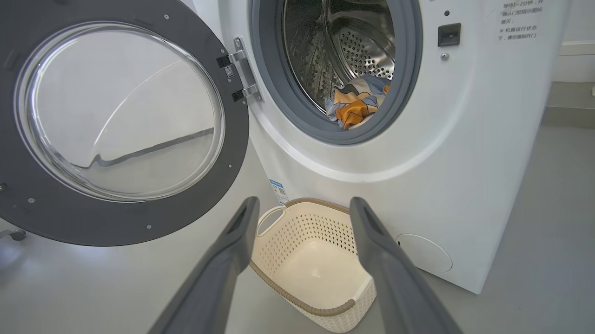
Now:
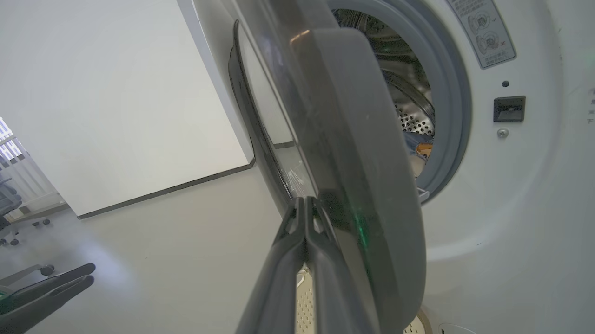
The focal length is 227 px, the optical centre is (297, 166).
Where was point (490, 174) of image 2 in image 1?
[435, 94]
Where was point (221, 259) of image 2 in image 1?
[206, 210]
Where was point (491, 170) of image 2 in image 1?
[435, 91]
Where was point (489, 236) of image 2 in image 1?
[433, 147]
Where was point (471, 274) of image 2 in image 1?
[419, 184]
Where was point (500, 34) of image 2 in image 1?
out of view
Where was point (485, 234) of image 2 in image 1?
[429, 147]
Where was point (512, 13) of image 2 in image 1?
out of view
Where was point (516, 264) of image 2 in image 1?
[452, 168]
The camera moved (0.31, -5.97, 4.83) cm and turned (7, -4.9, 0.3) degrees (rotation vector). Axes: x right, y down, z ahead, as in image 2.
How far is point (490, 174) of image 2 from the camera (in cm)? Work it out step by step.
Match in image 1: (435, 94)
Lens distortion: small
Corrected for the turn = (435, 94) rotated by (-7, 4.9, -0.3) degrees = (458, 120)
Parallax in y = 120 - 174 = -54 px
Pixels from centre = 120 - 166 = -46 px
Depth = (focal length * move down - pixels from centre * move ahead) / parallax = (227 * (-5.97) - (-46) * 4.83) / (-54) = (-1355.19 - (-222.18)) / (-54) = -1133.01 / (-54) = 21.0 cm
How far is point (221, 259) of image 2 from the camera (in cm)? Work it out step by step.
Match in image 1: (206, 210)
Lens distortion: small
Corrected for the turn = (206, 210) rotated by (-7, 4.9, -0.3) degrees = (226, 238)
Parallax in y = 238 - 259 = -21 px
Pixels from centre = 238 - 166 = 72 px
Depth = (focal length * move down - pixels from centre * move ahead) / parallax = (227 * (-5.97) - 72 * 4.83) / (-21) = (-1355.19 - 347.76) / (-21) = -1702.95 / (-21) = 81.1 cm
